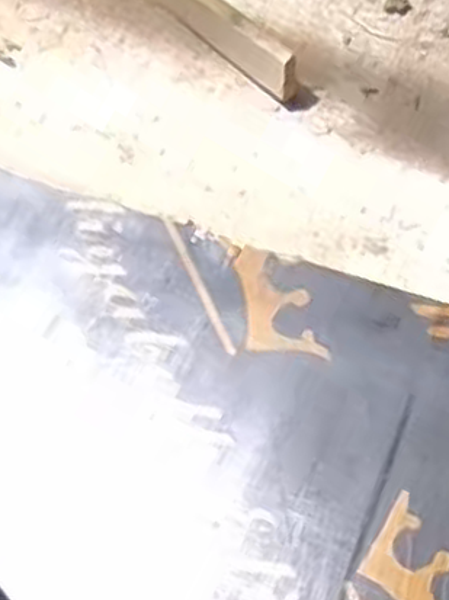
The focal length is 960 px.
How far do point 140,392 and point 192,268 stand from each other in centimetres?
9.3

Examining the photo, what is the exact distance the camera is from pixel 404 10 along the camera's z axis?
81.0 centimetres

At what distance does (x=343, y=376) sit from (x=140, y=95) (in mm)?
330

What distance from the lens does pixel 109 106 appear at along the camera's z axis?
0.81 metres

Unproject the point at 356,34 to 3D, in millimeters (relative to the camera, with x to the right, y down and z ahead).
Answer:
(113, -228, 809)

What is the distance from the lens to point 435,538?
0.56 m

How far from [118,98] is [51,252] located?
18.8 centimetres

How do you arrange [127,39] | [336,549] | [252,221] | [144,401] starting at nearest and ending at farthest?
1. [336,549]
2. [144,401]
3. [252,221]
4. [127,39]

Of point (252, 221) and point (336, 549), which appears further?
point (252, 221)

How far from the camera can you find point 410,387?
60.0 cm

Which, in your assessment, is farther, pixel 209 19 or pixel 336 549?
pixel 209 19

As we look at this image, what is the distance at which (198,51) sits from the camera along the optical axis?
819mm

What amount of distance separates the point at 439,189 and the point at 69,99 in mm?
316

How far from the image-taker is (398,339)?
2.012 ft

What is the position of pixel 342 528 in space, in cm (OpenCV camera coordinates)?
(7.1, 13.7, 57.4)

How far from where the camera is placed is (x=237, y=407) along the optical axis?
614 mm

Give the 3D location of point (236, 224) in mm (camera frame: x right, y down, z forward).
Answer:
(10, -58, 744)

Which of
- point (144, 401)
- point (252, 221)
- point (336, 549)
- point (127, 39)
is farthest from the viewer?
point (127, 39)

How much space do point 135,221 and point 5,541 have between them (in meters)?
0.23

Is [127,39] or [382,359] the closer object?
[382,359]

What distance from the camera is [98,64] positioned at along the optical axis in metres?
0.83

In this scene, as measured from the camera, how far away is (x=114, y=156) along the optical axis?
30.91 inches

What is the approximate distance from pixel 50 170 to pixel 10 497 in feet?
0.92
